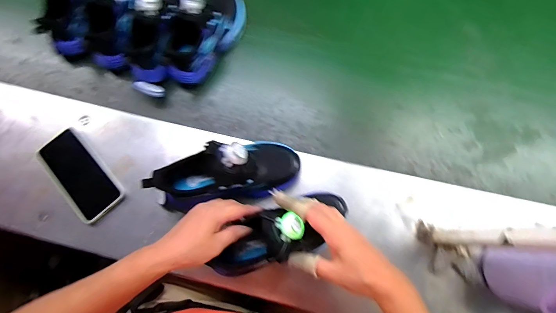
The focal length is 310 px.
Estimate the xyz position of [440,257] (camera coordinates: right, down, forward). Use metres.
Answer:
(0.248, 0.155, 0.471)

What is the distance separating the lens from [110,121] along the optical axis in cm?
55.0

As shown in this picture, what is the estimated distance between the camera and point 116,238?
52.9 cm

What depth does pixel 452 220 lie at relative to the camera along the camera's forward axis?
1.570 ft

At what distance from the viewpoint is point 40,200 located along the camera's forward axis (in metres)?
0.508

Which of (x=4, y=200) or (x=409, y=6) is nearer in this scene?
(x=4, y=200)

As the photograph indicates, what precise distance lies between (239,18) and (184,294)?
19.91 inches

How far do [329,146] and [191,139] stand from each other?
244 millimetres

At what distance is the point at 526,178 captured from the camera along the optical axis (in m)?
0.519

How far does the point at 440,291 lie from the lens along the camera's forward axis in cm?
46.3

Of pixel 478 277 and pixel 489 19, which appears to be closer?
pixel 478 277

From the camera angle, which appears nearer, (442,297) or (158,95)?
(442,297)

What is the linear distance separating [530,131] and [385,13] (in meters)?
0.409

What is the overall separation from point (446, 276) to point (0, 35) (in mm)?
950

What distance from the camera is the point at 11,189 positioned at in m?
0.522

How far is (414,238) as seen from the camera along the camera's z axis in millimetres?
482

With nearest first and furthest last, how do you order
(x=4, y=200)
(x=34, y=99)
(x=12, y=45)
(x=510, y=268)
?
1. (x=510, y=268)
2. (x=4, y=200)
3. (x=34, y=99)
4. (x=12, y=45)

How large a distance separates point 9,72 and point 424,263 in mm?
840

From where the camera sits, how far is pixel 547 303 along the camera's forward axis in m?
0.330

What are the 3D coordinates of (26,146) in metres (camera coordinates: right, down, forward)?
(-0.444, -0.018, 0.544)

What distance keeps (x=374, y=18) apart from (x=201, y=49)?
44.0 cm

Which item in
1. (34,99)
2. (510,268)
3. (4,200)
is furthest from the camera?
(34,99)

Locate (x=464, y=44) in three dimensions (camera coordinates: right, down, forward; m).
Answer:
(0.351, -0.212, 0.581)
